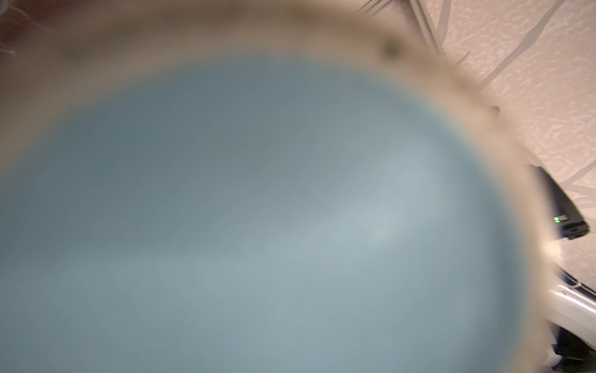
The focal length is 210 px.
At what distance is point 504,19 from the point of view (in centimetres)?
53.9

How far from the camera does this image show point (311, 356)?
0.060 meters

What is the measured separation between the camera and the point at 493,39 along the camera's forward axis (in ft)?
1.819

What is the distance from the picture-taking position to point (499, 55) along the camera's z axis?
1.812 ft

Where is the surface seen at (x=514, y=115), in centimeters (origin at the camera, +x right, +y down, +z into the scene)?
(57.6, -17.3, 55.2)

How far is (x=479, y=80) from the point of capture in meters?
0.583

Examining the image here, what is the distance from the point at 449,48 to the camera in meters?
0.605

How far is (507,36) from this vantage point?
0.540m

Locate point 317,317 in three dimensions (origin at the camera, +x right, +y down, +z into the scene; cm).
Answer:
(1.2, 7.3, 12.4)

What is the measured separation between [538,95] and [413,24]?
0.369 metres

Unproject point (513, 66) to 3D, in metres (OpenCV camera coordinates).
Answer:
(0.563, -0.289, 0.541)

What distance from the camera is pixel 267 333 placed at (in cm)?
11.8

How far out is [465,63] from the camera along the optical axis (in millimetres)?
592
